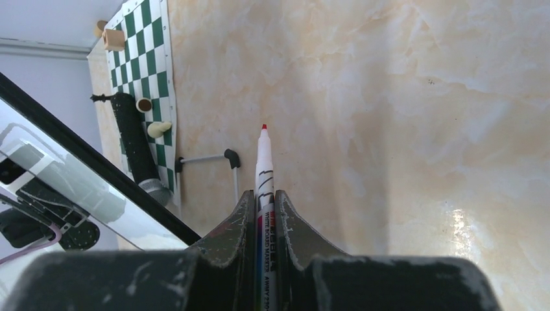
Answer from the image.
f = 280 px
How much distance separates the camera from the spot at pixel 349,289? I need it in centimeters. 3.1
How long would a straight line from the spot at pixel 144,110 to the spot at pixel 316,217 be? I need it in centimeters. 35.7
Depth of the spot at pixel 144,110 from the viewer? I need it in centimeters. 45.8
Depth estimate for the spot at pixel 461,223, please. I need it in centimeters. 15.6
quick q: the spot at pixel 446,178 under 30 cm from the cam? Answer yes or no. yes
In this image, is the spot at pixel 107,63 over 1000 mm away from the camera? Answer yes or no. no
